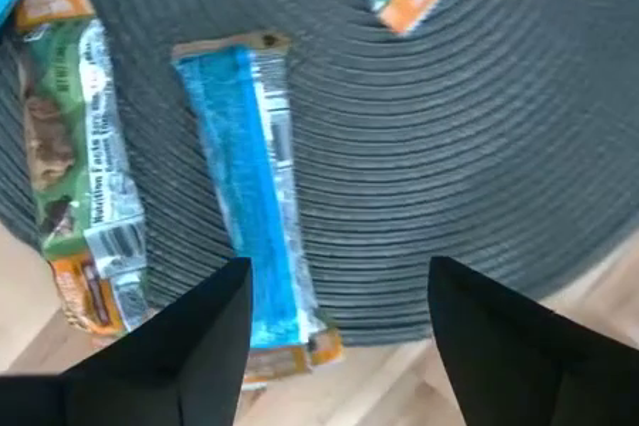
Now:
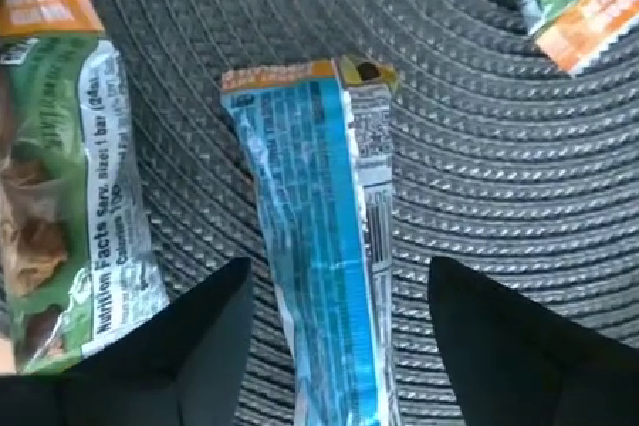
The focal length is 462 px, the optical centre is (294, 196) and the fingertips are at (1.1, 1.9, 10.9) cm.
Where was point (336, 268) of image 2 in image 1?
[251, 164]
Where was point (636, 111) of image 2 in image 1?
[459, 62]
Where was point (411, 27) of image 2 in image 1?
[298, 11]
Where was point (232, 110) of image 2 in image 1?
[179, 67]
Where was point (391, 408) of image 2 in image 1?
[299, 266]
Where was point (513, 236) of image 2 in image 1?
[385, 154]
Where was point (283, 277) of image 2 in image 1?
[220, 178]
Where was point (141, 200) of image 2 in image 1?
[121, 134]
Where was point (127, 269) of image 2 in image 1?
[113, 176]
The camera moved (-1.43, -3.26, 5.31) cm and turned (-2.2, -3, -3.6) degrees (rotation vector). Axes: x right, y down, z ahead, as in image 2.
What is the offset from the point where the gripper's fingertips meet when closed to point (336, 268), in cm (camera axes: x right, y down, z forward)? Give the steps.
In image 1: (251, 164)
Lens distortion: small
With the camera's turn undone = (251, 164) rotated by (2.2, 3, 3.6) degrees = (278, 144)
Disparity in y = 144 - 268 = -124 px
Pixels from centre = 144 - 196 = -52 px
Depth = (focal length * move down - pixels from centre * move ahead) / disparity = (462 * (-3.26) - (-52) * 5.31) / (-124) = (-1506.12 - (-276.12)) / (-124) = -1230 / (-124) = 9.9 cm
Right of the camera = (x - centre x) * depth / focal length = (336 - 294) * 9.9 / 462 = 0.9 cm
Down from the camera = (y - centre y) * depth / focal length = (268 - 196) * 9.9 / 462 = 1.5 cm
Offset = (right, down, depth) - fingertips = (0.9, 1.5, 9.9) - (1.1, 1.9, 10.9) = (-0.2, -0.4, -1.0) cm
Between the fingers? yes
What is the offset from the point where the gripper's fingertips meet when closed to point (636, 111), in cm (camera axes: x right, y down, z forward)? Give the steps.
In image 1: (459, 62)
Lens distortion: small
With the camera's turn undone = (459, 62) rotated by (2.2, 3, 3.6) degrees = (498, 51)
Disparity in x = 498 - 636 = -138 px
Pixels from centre = 498 - 294 = 204 px
Depth = (focal length * move right - pixels from centre * move ahead) / disparity = (462 * (-1.43) - 204 * 5.31) / (-138) = (-660.66 - 1083.24) / (-138) = -1743.9 / (-138) = 12.6 cm
Right of the camera ~ 9.5 cm
Down from the camera ~ -2.3 cm
Offset = (right, down, depth) - fingertips = (9.5, -2.3, 12.6) - (1.1, 1.9, 10.9) = (8.4, -4.2, 1.7) cm
Between the fingers? no
